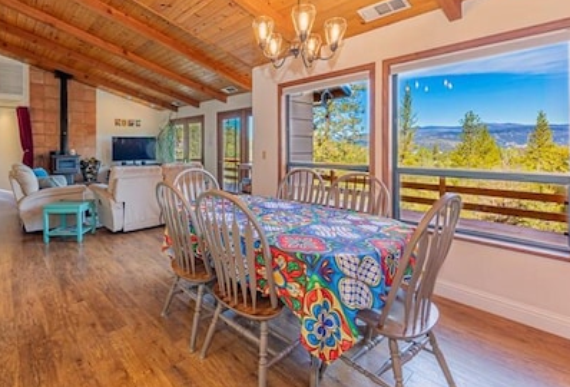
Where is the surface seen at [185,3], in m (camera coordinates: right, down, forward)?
(-1.07, -2.02, 3.12)

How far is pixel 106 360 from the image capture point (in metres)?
1.89

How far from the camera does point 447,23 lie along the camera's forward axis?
2773 mm

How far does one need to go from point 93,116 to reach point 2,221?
363cm

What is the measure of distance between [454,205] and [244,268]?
39.6 inches

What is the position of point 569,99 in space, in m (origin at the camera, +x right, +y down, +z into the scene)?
(1.91, -0.68, 2.50)

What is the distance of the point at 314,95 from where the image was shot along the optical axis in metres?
4.55

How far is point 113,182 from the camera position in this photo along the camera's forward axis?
13.7 feet

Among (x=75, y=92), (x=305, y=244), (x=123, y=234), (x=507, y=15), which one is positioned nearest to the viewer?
(x=305, y=244)

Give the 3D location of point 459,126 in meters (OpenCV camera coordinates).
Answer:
(1.51, -0.64, 3.15)

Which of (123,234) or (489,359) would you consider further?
(123,234)

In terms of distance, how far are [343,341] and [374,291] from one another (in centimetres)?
25

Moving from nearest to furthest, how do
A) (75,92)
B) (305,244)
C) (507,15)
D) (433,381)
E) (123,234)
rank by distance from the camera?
(305,244) < (433,381) < (507,15) < (123,234) < (75,92)

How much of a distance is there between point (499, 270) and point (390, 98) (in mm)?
1632

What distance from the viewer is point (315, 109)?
4.53 meters

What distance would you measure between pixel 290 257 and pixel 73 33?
4.88 m

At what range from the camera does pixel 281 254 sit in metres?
1.59

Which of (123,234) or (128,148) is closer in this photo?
(123,234)

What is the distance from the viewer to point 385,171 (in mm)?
3327

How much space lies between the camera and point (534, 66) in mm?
2695

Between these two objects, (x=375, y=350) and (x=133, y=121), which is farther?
(x=133, y=121)

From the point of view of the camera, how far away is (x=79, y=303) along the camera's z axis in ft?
8.16

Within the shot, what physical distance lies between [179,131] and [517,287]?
745 cm
